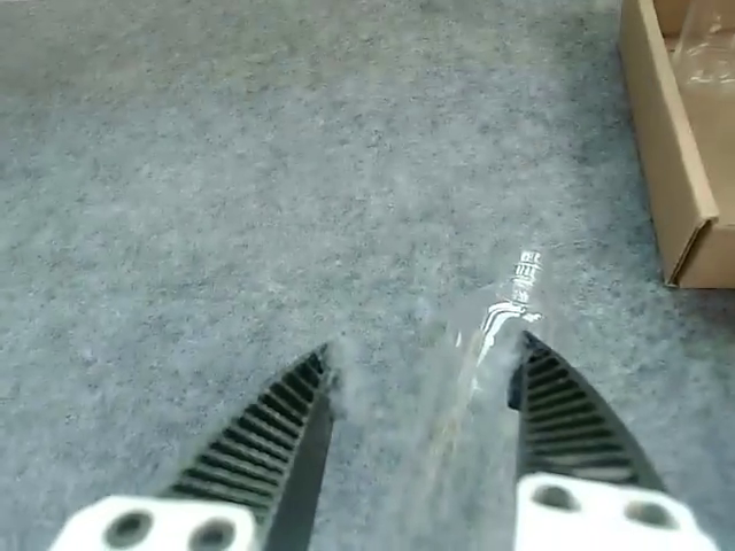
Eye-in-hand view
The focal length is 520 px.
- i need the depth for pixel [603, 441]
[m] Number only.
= 0.092
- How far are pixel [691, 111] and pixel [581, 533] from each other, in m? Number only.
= 0.227
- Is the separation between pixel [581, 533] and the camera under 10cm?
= Yes.
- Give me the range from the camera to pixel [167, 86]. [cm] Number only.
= 32.9
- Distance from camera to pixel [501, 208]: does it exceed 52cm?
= No.
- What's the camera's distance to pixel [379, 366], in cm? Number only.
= 20.0
